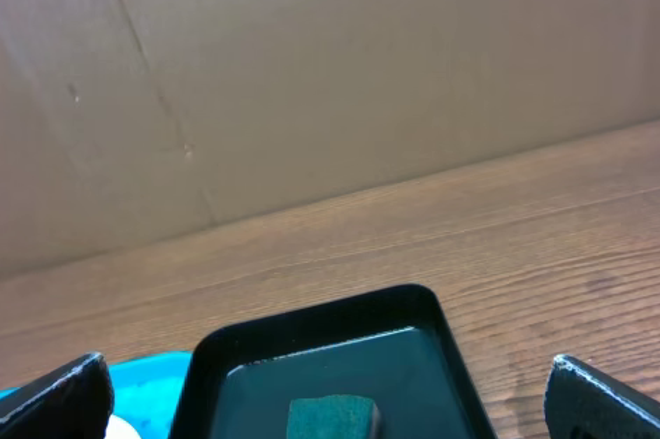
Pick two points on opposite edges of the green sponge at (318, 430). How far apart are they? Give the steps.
Real size: about 5.3 cm
Edges: (287, 430), (376, 430)
Apparent size = 376 - 287 = 89 px
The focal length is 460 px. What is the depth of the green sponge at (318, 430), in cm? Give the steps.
Distance = focal length * real size / apparent size = 460 * 5.3 / 89 = 27.4 cm
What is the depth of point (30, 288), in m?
0.62
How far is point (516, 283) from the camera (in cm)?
38.1
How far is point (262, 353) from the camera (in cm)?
36.3
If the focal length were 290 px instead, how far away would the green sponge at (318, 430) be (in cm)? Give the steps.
Distance = focal length * real size / apparent size = 290 * 5.3 / 89 = 17.3 cm
